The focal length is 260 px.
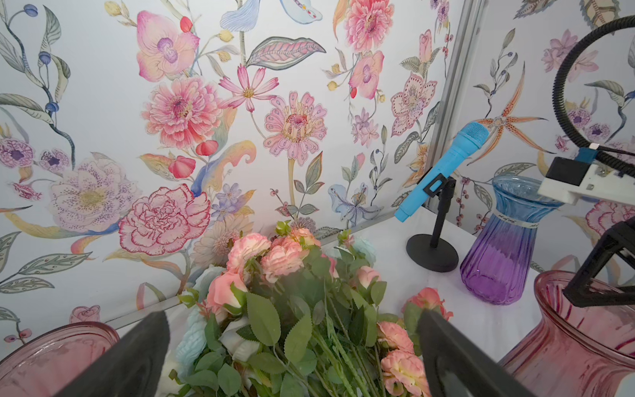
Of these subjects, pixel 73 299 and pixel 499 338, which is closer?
pixel 73 299

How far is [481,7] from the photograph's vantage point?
644 mm

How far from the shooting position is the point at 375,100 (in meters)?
0.616

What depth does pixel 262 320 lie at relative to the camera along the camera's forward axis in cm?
35.3

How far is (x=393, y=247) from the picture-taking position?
0.676 meters

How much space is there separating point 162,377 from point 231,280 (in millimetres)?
145

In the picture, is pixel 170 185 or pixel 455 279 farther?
pixel 455 279

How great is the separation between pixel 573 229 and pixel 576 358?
0.477m

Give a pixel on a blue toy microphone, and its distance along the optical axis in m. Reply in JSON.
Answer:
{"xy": [443, 171], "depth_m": 0.541}

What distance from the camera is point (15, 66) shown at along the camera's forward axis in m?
0.271

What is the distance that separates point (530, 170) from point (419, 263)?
1.116 feet

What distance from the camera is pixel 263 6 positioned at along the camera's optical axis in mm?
398

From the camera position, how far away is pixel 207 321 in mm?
390

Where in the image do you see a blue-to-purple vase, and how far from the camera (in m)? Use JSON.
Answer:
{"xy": [503, 252], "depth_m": 0.511}

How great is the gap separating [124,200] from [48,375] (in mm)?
254

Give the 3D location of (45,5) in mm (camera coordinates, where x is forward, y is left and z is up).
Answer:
(264, 325, 214)

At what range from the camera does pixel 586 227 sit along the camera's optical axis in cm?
61.1

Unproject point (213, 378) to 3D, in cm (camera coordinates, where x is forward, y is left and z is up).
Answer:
(33.4, 13.5, -21.5)

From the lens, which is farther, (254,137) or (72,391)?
(254,137)
